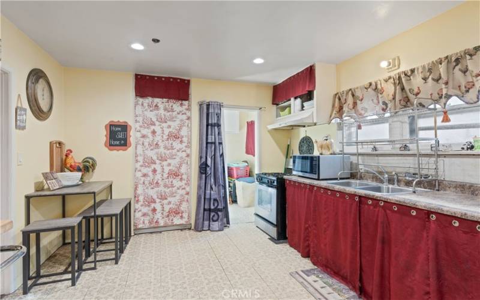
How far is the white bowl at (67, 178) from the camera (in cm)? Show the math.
Edge pixels: (57, 175), (82, 174)
Physical span ≈ 29.6 cm
Apparent span = √((82 − 57)² + (175 − 174)²) = 25 px
Focal length ≈ 250 px
Distance = focal length × physical span / apparent span = 250 × 29.6 / 25 = 296.0 cm
